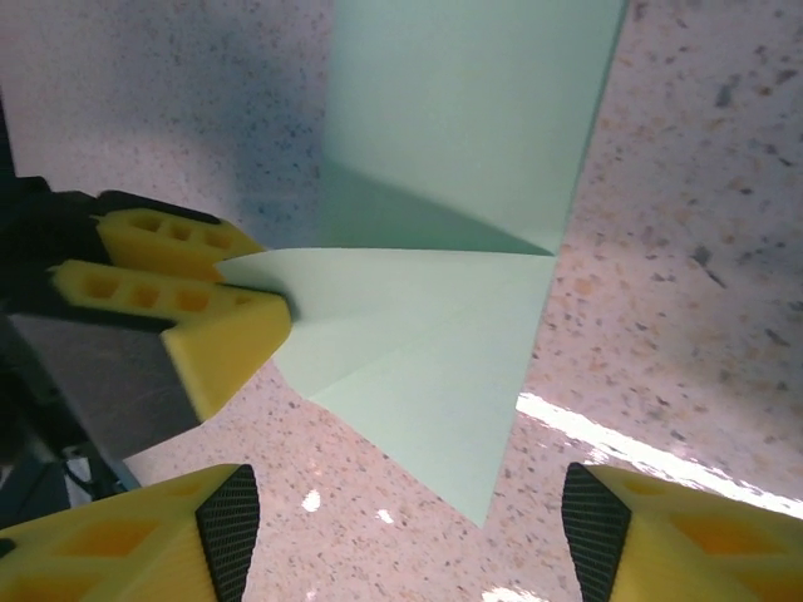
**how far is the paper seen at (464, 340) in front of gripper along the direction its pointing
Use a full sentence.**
Counting only the direction the gripper points, the paper seen at (464, 340) is ahead of the jaw tips by 0.063 meters.

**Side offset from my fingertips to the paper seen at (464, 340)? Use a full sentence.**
The side-to-side move that centers the gripper on the paper seen at (464, 340) is 0.017 meters right.

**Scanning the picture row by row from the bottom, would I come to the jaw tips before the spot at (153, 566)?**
No.

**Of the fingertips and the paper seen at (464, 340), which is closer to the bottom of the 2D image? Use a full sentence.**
The fingertips are closer to the bottom edge than the paper seen at (464, 340).

